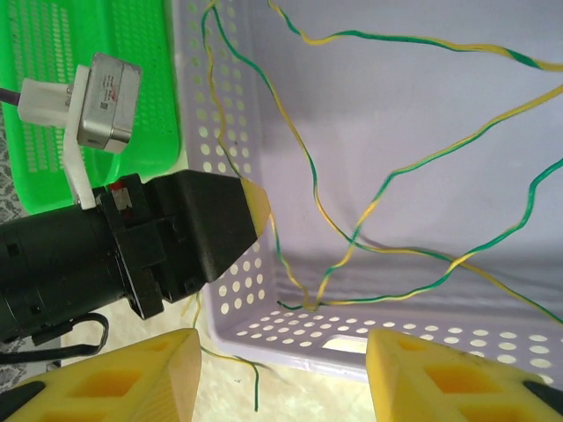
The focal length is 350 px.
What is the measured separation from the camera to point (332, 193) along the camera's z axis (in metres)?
0.295

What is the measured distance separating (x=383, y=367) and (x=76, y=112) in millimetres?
176

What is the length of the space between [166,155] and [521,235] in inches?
13.11

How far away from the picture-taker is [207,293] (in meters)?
0.275

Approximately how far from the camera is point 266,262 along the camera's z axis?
329 mm

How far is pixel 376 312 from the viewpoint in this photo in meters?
0.279

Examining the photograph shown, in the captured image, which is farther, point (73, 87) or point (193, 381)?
point (73, 87)

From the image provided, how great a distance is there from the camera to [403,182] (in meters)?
0.260

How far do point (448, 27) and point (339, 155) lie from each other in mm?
116

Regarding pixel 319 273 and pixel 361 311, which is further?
pixel 319 273

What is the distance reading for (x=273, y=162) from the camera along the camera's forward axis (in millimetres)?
326

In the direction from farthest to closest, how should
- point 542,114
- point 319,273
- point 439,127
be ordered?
1. point 319,273
2. point 439,127
3. point 542,114

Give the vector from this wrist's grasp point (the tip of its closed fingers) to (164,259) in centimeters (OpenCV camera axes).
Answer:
(-5.6, -1.4, 6.9)

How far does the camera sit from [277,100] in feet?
1.044

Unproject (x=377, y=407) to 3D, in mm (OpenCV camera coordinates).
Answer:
(24, 47, 84)

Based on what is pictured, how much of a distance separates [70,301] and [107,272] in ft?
0.064

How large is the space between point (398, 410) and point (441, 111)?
22.4 centimetres

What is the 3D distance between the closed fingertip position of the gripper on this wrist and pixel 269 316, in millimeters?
220

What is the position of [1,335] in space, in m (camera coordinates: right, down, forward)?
(-0.119, 0.051, 0.145)

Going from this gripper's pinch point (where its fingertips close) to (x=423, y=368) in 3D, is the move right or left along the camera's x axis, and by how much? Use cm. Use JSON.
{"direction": "right", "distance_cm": 2.8}

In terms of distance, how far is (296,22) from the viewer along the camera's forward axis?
0.302m

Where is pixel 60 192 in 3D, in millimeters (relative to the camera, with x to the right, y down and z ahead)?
(-303, -31, 469)

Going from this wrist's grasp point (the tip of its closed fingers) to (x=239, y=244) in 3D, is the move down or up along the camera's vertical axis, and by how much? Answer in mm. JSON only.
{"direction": "up", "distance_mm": 19}

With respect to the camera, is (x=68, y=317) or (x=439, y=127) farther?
(x=439, y=127)

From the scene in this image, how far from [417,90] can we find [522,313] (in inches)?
6.59

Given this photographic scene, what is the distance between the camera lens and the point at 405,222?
0.858ft

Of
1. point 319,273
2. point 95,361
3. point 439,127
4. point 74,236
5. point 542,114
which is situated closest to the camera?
point 95,361
